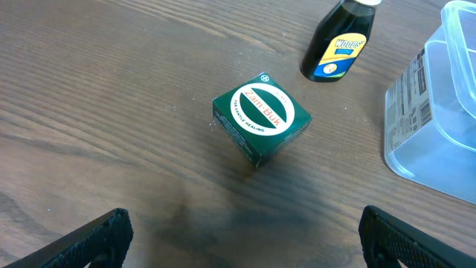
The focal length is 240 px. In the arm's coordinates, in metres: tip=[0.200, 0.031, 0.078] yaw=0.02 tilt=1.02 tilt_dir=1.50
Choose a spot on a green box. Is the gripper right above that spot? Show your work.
Green box: at (262, 117)
Where the gripper would land: (220, 249)
Error right in the picture ≈ 0.028 m
Error up in the picture ≈ 0.098 m
Picture right, in the arm's axes = (cos(yaw), sin(yaw)) = (cos(0.02), sin(0.02)) = (1.000, 0.020)
Picture up, in the arm's axes = (-sin(yaw), cos(yaw)) = (-0.020, 1.000)
Move = error right × picture right + error up × picture up = 0.028 × (1.000, 0.020) + 0.098 × (-0.020, 1.000) = (0.026, 0.099) m
Goal = tip + move = (0.200, 0.031) + (0.026, 0.099) = (0.226, 0.130) m
Length of the move = √(0.026² + 0.099²) = 0.102 m
Lined up (within 0.02 m)? 0.102 ≥ 0.02, so no
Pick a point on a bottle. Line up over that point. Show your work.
Bottle: at (338, 45)
Where the gripper would land: (220, 249)
Error right in the picture ≈ 0.099 m
Error up in the picture ≈ 0.171 m
Picture right, in the arm's axes = (cos(yaw), sin(yaw)) = (cos(0.02), sin(0.02)) = (1.000, 0.020)
Picture up, in the arm's axes = (-sin(yaw), cos(yaw)) = (-0.020, 1.000)
Move = error right × picture right + error up × picture up = 0.099 × (1.000, 0.020) + 0.171 × (-0.020, 1.000) = (0.096, 0.173) m
Goal = tip + move = (0.200, 0.031) + (0.096, 0.173) = (0.296, 0.204) m
Length of the move = √(0.096² + 0.173²) = 0.198 m
Lined up before the move (within 0.02 m)? 0.198 ≥ 0.02, so no
